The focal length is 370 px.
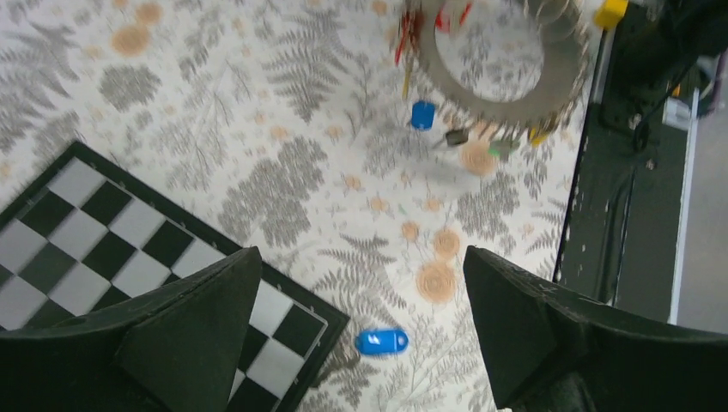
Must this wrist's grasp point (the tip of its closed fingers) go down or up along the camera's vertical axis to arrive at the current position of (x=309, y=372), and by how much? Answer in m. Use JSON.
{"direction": "down", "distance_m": 0.120}

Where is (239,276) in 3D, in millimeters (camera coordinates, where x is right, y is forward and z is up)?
(-43, 125, -23)

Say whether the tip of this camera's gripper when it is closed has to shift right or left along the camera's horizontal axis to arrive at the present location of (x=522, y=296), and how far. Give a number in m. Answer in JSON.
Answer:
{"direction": "right", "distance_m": 0.042}

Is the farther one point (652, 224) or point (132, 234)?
point (652, 224)

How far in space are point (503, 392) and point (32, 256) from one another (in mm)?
394

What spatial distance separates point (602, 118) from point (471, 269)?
39.7cm

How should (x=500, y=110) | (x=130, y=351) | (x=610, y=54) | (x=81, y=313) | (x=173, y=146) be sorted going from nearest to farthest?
(x=130, y=351), (x=500, y=110), (x=81, y=313), (x=173, y=146), (x=610, y=54)

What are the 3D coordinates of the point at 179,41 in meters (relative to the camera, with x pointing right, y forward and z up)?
(-0.212, 0.417, 0.192)

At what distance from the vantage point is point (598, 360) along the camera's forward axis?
0.064m

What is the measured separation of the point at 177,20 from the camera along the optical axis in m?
0.425

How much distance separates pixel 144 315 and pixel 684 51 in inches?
20.35

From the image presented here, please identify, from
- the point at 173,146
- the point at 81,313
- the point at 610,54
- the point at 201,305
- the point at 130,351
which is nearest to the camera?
the point at 130,351

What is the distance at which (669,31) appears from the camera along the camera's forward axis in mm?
383

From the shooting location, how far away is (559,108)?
0.246m

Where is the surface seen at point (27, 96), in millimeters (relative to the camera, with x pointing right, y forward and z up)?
(-354, 383, 119)

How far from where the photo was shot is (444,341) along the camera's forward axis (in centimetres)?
35.0

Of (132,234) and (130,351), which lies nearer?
(130,351)

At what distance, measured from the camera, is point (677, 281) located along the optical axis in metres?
0.385

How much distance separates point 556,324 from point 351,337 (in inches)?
11.27

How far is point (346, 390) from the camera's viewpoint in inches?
12.99

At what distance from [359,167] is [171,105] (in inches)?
8.41

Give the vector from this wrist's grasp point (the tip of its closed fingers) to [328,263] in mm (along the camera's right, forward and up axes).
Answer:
(-34, 211, -34)

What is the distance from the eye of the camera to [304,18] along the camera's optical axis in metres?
0.442

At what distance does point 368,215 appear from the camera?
1.242 ft

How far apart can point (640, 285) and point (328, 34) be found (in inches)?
17.36

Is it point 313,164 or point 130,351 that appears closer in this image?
point 130,351

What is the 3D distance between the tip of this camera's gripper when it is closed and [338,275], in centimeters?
21.5
